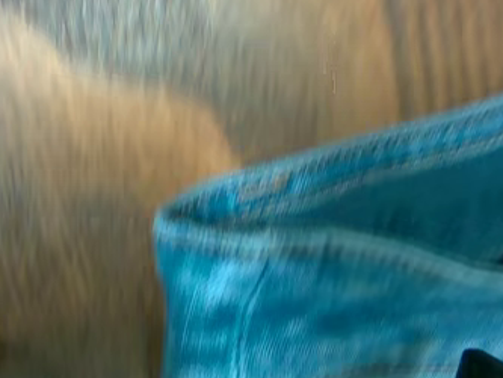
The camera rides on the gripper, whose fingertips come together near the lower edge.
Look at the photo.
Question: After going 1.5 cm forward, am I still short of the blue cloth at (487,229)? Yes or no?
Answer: yes

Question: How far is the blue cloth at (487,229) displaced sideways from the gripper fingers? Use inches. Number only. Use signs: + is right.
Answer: 2.5

